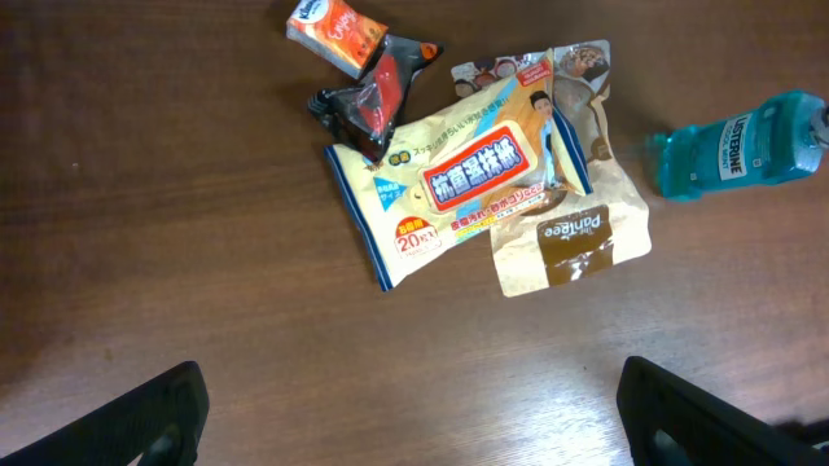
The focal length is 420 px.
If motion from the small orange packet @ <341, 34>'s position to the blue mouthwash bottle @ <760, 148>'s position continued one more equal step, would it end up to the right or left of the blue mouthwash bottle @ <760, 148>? Right.
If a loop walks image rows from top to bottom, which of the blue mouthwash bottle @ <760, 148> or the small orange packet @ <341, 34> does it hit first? The small orange packet.
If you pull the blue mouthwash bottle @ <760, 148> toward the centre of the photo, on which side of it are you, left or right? Left.
